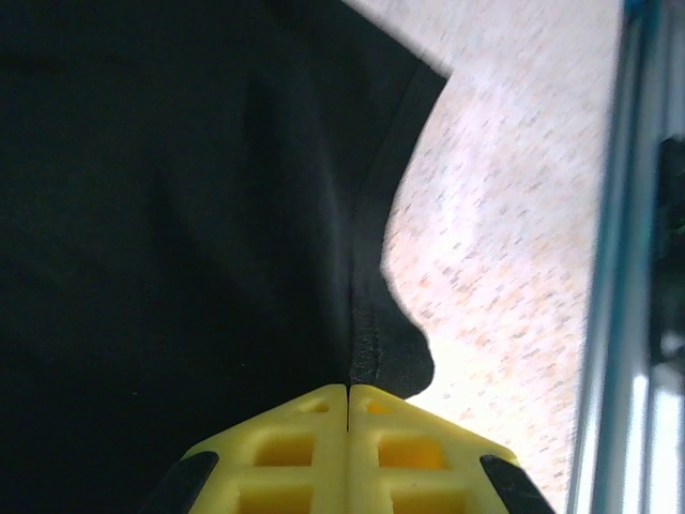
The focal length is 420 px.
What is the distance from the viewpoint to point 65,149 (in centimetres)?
17.6

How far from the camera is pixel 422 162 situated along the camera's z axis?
9.65 inches

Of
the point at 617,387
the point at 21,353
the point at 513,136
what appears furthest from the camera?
the point at 513,136

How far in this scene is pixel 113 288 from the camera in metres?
0.166

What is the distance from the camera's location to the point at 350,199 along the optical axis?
21.6 centimetres

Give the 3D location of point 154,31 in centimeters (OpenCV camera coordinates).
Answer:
(-9.5, -11.3, 20.8)

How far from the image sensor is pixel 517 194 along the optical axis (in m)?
0.264

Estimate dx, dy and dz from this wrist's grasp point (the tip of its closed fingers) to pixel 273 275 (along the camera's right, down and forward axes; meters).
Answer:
(-0.031, -0.026, 0.088)

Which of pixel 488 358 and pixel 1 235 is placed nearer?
pixel 1 235

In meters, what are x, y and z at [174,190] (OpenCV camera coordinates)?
(-0.075, -0.030, 0.185)

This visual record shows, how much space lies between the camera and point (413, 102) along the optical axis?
0.254 metres

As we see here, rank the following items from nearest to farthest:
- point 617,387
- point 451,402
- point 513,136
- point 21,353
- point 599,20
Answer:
point 21,353
point 451,402
point 617,387
point 513,136
point 599,20

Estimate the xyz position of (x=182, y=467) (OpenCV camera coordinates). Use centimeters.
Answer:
(-2.3, 3.1, 6.0)

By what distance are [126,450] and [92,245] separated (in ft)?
0.264

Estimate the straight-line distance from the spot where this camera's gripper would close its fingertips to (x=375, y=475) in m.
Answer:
0.035

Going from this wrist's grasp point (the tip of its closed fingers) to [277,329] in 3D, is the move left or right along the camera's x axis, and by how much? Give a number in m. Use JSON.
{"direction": "left", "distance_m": 0.028}

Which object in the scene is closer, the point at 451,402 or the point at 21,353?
the point at 21,353

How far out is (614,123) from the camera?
332mm

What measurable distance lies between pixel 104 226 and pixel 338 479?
6.19 inches

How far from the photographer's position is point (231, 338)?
0.565ft

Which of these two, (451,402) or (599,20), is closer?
(451,402)

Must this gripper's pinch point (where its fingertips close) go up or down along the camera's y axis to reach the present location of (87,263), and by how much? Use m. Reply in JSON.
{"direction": "up", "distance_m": 0.031}

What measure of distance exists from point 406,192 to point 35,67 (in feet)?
0.609

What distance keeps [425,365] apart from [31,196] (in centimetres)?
18.7

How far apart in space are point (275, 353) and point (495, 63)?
258mm

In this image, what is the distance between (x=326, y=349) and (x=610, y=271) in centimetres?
21.5

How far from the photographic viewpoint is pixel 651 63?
15.07 inches
